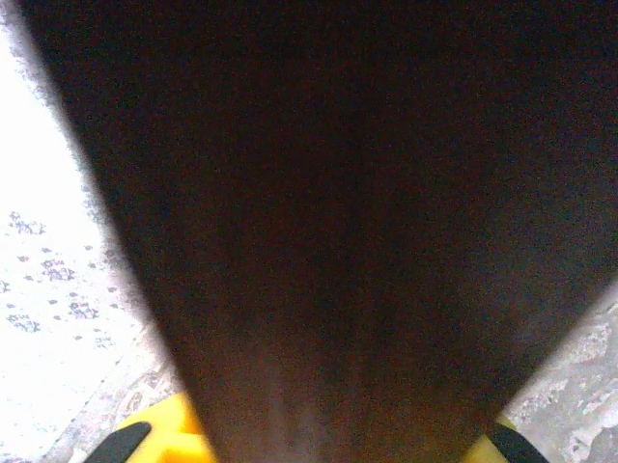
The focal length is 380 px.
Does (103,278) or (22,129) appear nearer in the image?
(22,129)

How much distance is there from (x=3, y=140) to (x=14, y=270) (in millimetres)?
198

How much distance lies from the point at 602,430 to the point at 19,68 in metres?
0.602

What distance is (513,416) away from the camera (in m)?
0.200

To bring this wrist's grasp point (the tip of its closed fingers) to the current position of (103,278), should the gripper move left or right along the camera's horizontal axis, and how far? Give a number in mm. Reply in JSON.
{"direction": "left", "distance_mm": 330}

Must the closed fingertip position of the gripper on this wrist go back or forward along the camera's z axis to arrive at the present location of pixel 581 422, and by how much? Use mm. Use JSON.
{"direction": "forward", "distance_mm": 86}

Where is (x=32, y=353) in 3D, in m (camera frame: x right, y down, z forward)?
(-0.468, 0.205, 0.628)

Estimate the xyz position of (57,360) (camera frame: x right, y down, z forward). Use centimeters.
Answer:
(-44.1, 22.4, 65.1)

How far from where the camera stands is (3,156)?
0.467 metres

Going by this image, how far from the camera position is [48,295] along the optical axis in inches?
22.94

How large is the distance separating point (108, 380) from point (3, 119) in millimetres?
422

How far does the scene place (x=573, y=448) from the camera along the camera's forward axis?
0.582ft

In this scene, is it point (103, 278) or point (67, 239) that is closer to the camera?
point (67, 239)

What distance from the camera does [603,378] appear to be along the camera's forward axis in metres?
0.180

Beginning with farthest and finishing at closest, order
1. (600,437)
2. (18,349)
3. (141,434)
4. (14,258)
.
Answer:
(18,349) > (14,258) > (600,437) > (141,434)

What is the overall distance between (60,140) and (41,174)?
0.180ft

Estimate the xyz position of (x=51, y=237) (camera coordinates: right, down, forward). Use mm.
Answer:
(-373, 8, 538)

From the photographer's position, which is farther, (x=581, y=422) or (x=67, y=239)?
(x=67, y=239)

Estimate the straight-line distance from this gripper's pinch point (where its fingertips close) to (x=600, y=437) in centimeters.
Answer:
16.6

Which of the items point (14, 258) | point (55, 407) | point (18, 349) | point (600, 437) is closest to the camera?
point (600, 437)

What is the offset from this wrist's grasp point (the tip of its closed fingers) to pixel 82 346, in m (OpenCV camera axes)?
(-0.399, 0.165, 0.559)

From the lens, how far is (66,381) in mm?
681

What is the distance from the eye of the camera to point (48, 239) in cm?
53.8

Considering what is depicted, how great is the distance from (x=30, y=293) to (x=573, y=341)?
2.234ft

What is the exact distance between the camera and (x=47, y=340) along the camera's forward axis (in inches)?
24.53

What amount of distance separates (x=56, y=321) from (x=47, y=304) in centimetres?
3.9

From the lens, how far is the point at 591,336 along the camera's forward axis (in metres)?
0.190
